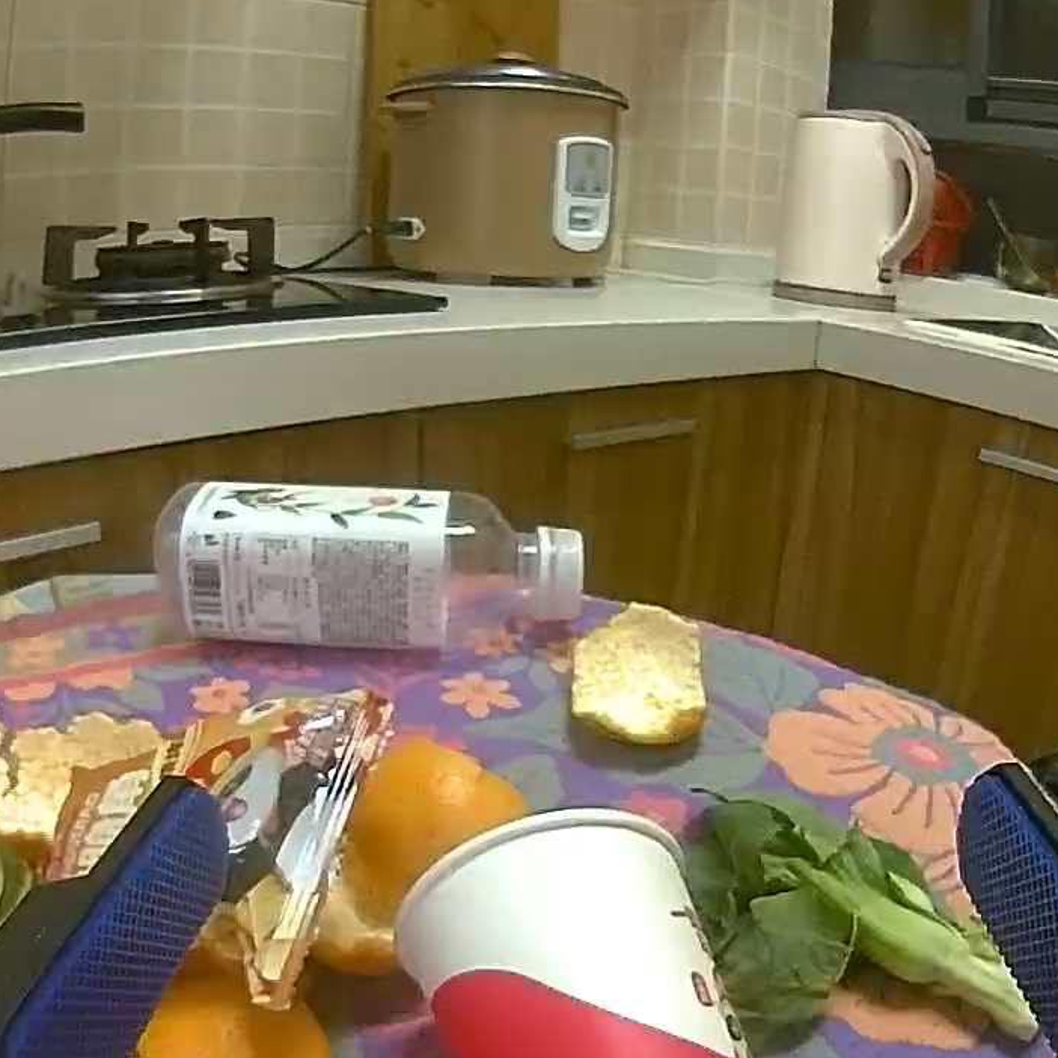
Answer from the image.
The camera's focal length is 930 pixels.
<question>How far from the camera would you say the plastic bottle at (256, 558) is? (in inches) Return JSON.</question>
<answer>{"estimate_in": 14.1}</answer>
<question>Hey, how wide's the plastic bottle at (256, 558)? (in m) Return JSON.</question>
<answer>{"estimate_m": 0.067}</answer>
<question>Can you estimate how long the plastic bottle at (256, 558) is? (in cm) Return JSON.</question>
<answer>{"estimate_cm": 18.1}</answer>
